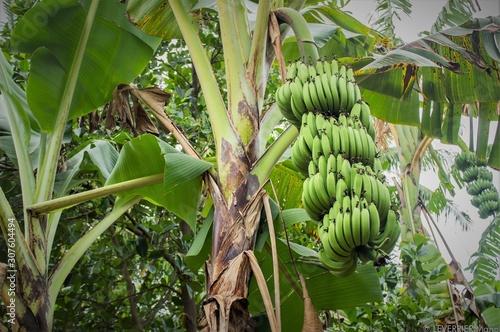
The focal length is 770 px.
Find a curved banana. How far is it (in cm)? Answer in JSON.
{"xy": [373, 221], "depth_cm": 287.0}
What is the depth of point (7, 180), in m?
4.93
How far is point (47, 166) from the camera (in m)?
4.09
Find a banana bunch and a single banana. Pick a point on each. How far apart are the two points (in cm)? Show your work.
Banana bunch: at (338, 164), depth ≈ 301.0 cm
Single banana: at (383, 200), depth ≈ 297.0 cm
Offset across the image ≈ 21.9 cm
Depth offset = 301.0 − 297.0 = 4.0 cm
Distance = √(offset across the image² + depth offset²) = √(21.9² + 4.0²) = 22.3 cm
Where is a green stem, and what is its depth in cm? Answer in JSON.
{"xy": [93, 194], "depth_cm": 372.3}
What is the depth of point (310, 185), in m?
3.03
